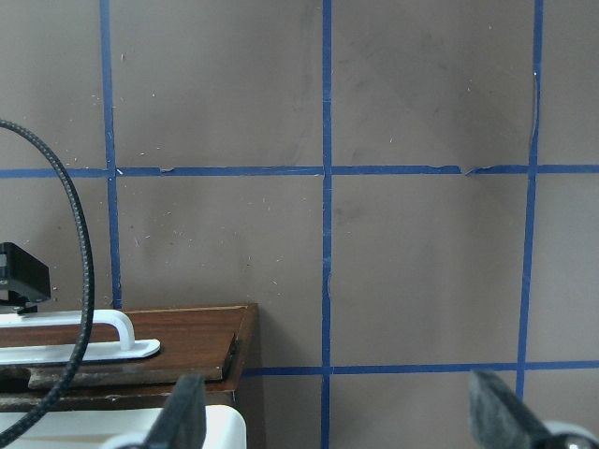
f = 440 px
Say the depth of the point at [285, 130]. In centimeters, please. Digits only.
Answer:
49.4
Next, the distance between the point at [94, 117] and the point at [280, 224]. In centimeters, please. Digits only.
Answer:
24.1
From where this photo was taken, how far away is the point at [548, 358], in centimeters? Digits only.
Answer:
52.9
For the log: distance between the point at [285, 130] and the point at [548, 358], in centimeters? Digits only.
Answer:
42.0
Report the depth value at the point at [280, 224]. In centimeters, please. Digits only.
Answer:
50.6
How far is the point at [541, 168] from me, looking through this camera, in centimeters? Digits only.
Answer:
50.5
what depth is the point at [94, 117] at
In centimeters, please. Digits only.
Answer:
48.8
